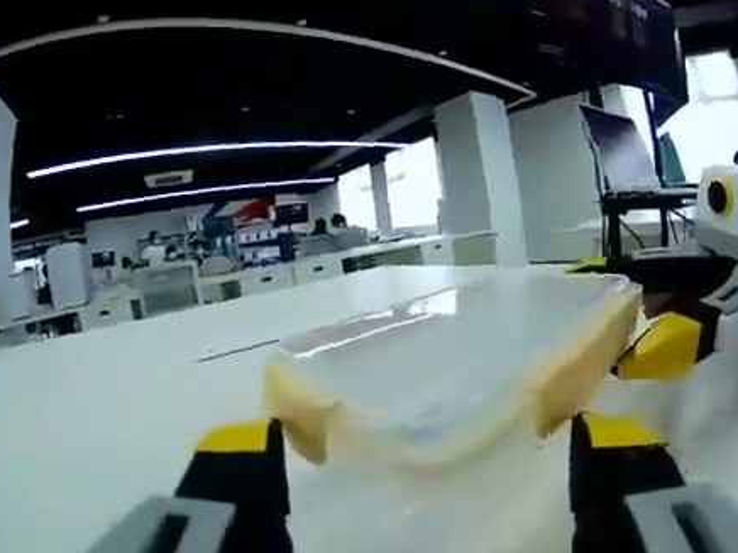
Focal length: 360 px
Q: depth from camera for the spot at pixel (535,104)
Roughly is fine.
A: roughly 428 centimeters
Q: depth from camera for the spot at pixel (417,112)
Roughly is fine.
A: roughly 489 centimeters
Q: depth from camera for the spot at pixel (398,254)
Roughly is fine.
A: roughly 333 centimeters
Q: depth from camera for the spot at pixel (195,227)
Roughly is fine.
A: roughly 583 centimeters
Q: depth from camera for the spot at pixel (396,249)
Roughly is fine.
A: roughly 328 centimeters
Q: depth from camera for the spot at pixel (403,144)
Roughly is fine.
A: roughly 540 centimeters
